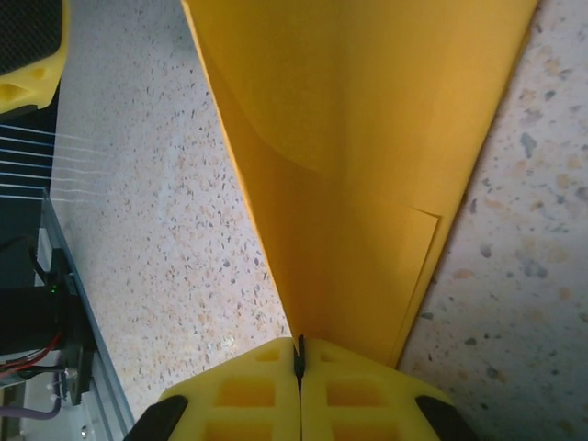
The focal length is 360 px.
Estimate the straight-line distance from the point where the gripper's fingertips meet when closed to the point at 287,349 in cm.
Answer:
1.3

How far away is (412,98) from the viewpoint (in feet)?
0.254

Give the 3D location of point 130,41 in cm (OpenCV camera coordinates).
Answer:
(-11.7, -12.9, 25.3)

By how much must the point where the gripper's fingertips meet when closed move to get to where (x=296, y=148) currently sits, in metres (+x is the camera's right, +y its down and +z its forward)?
(-0.001, -0.055, 0.003)

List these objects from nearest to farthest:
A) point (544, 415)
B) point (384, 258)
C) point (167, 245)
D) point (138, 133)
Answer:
point (544, 415), point (384, 258), point (167, 245), point (138, 133)

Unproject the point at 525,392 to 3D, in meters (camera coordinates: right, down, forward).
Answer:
(0.042, 0.030, 0.064)

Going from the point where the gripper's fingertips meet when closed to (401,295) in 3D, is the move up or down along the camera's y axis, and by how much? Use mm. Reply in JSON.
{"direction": "up", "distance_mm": 19}

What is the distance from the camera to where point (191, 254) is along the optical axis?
168 mm

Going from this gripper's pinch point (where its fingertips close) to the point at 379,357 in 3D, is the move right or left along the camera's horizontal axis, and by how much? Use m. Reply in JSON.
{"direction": "right", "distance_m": 0.019}

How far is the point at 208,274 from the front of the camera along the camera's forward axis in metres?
0.155

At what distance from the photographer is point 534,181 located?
0.064 metres

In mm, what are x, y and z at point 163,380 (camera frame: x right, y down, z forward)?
(-69, 83, 188)

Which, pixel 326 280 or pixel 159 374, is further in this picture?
pixel 159 374

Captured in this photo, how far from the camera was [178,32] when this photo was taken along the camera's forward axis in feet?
0.619

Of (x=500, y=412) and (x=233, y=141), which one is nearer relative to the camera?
(x=500, y=412)

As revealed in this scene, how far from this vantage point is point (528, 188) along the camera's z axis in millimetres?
65

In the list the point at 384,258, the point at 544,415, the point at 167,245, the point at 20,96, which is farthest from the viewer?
the point at 167,245

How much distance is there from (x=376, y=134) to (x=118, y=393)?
0.258 metres

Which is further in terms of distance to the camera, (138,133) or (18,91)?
(138,133)

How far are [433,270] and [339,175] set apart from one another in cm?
3.2

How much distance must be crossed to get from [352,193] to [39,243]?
26.13 inches

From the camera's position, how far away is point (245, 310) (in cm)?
13.2

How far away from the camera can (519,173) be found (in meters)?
0.066

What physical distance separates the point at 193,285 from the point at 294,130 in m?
0.099

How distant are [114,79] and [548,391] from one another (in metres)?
0.325

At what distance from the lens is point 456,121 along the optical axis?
0.238ft

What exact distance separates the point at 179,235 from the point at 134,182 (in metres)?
0.081
